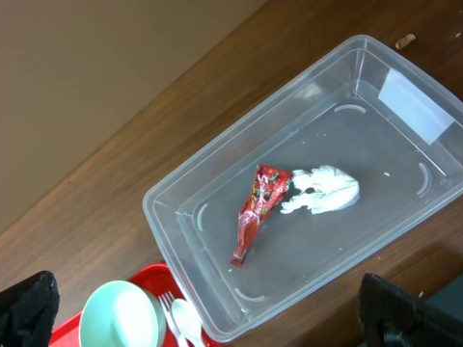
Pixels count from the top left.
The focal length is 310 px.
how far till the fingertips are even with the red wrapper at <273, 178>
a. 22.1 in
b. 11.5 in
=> b.
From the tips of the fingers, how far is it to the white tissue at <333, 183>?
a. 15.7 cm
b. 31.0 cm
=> b.
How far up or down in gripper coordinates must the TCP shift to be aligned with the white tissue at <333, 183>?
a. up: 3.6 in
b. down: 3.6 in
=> b.
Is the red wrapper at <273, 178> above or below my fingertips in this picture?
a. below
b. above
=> b.
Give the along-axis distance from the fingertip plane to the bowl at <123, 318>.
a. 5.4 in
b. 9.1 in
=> b.
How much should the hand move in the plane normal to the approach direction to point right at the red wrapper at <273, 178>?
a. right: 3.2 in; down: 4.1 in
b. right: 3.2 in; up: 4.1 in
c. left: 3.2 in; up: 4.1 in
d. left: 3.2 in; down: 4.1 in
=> a.
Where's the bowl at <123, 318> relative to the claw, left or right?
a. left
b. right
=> a.
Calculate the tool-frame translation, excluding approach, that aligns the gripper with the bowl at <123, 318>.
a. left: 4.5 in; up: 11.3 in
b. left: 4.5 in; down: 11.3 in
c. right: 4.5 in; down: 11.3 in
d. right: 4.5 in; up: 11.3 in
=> b.
